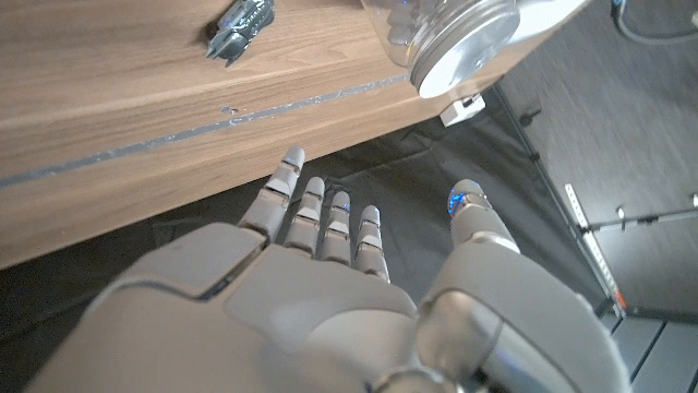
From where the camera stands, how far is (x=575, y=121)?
103.1cm

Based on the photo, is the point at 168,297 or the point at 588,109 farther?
the point at 588,109

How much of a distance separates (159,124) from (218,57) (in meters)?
0.12

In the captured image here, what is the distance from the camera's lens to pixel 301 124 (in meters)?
0.46

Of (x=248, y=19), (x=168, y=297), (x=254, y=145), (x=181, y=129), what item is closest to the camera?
(x=168, y=297)

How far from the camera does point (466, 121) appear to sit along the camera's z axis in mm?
885

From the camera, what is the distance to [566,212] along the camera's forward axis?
3.283 ft

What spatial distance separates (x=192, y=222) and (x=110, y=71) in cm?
36.8

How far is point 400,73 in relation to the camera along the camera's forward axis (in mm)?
458

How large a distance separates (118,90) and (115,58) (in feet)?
0.12

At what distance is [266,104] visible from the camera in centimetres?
35.9

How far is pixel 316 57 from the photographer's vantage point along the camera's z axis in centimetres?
31.9

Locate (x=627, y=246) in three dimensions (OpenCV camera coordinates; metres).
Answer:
(1.100, 0.152, 0.972)

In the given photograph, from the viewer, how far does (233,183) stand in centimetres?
55.9

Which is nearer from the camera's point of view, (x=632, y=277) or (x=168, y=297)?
(x=168, y=297)

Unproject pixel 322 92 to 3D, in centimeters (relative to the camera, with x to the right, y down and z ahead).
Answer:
(-5.1, -17.0, 39.5)

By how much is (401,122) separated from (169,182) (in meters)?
0.59

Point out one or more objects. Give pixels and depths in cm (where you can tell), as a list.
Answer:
- silver lid (464, 48)
- key (242, 25): 21.9 cm
